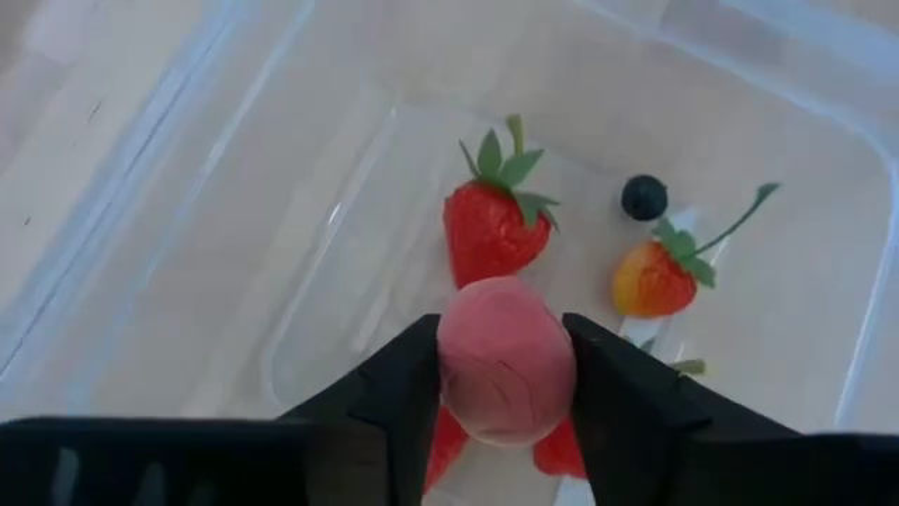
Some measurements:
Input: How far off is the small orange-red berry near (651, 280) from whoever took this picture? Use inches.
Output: I'd say 5.7 in.
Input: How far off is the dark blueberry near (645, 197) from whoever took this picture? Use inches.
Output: I'd say 6.2 in.
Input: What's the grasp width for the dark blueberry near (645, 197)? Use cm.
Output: I'd say 1.5 cm.
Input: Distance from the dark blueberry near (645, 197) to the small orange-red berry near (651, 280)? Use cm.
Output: About 3.0 cm, straight-line.
